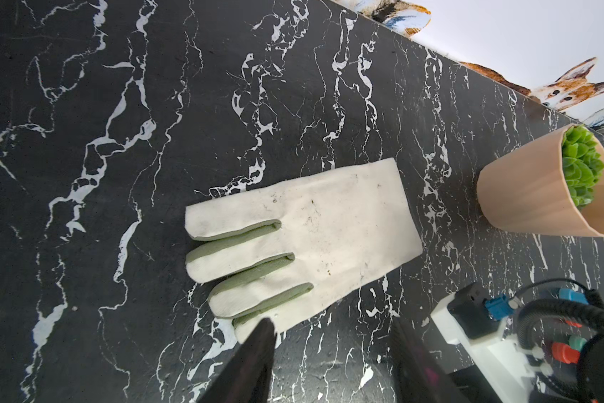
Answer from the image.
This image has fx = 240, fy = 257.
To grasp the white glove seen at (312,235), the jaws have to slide left.
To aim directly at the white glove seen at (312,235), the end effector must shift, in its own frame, down.
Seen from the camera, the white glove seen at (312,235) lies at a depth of 26.1 cm.
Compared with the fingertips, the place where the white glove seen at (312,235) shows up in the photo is higher.
